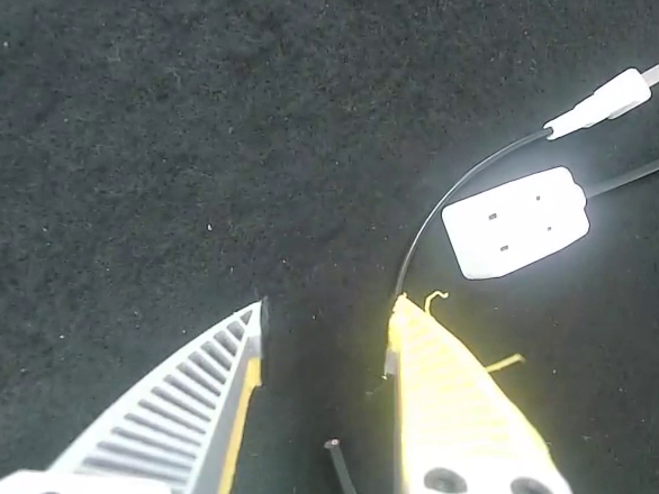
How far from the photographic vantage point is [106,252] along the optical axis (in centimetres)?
16.1

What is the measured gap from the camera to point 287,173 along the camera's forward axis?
0.179 meters

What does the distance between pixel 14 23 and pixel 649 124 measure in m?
0.249

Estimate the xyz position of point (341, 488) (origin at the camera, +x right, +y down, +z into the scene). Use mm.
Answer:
(4, 81, 172)

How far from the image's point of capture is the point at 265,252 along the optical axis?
0.571 feet

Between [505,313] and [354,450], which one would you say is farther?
[505,313]

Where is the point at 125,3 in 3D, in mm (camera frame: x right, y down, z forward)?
(-69, -82, 171)

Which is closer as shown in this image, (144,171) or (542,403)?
(144,171)

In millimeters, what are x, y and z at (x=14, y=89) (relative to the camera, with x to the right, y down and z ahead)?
(-100, -50, 160)

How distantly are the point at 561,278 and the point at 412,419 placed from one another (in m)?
0.137

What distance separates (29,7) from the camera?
0.537ft

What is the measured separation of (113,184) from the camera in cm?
16.4

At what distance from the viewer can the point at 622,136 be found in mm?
221

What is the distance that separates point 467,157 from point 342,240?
6.0 centimetres

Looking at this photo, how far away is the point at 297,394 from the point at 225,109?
0.100 meters

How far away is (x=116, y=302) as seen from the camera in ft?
0.526

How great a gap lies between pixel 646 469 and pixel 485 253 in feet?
0.379

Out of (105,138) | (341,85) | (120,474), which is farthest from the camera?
(341,85)

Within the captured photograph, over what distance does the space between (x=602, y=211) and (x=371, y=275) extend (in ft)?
0.344

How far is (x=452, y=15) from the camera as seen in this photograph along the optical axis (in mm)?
204

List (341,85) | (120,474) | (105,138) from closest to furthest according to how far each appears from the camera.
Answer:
(120,474) → (105,138) → (341,85)

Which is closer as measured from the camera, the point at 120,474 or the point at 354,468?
the point at 120,474

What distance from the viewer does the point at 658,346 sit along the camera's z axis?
214 millimetres
